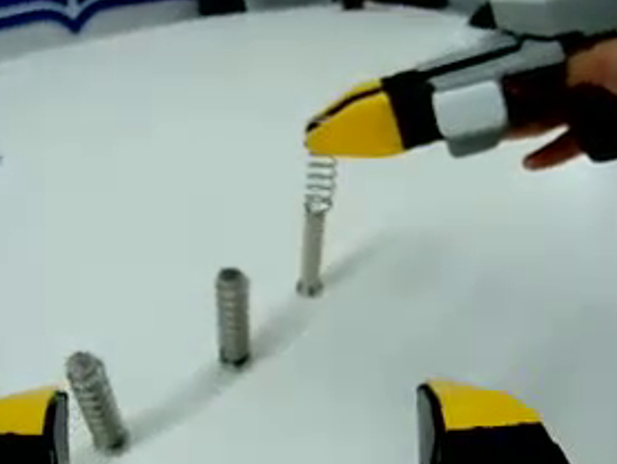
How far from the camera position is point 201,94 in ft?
2.008

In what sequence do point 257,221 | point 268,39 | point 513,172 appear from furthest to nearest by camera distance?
point 268,39 → point 513,172 → point 257,221

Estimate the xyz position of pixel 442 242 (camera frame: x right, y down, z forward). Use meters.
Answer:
(0.099, 0.009, 0.339)

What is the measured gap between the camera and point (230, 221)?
35.0 centimetres

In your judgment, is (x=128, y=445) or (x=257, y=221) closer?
(x=128, y=445)

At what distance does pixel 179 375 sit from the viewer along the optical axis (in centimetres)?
22.7

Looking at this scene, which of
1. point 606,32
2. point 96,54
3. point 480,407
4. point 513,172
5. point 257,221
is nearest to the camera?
point 480,407

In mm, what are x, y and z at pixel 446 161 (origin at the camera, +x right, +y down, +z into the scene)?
(139, -66, 455)

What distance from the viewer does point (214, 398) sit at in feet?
0.714

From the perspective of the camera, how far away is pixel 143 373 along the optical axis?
225 millimetres

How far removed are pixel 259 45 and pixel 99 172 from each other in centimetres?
59.2

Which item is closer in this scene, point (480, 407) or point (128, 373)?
point (480, 407)

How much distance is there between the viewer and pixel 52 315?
250 millimetres

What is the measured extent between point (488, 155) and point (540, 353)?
0.917 feet

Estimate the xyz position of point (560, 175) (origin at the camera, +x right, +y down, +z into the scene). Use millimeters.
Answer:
(266, -50, 444)

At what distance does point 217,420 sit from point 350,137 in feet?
0.481

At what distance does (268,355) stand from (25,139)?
41.0cm

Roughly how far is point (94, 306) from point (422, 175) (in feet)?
0.994

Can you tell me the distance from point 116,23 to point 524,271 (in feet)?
7.875

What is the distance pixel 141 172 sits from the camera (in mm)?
411

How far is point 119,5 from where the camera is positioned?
2.080 meters

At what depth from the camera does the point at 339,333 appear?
0.262 metres

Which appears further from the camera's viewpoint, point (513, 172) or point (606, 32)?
point (513, 172)
